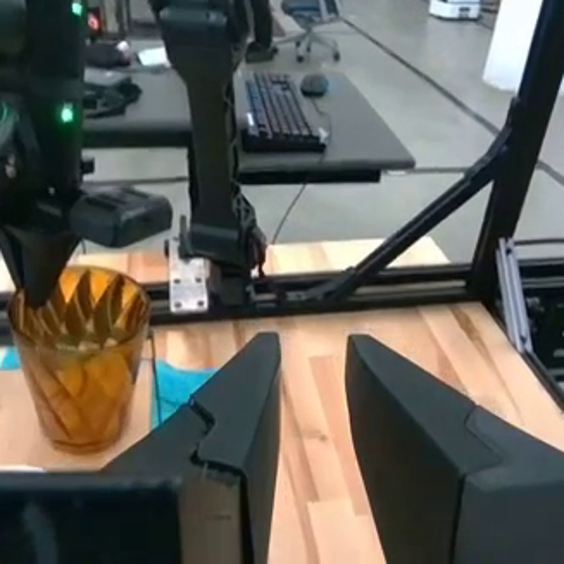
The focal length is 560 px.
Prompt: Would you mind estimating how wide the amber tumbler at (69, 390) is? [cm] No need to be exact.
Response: Looks like 8 cm.

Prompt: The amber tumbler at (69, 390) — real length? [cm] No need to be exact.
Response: I make the amber tumbler at (69, 390) about 13 cm.

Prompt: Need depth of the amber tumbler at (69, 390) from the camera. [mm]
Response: Somewhere near 367 mm.

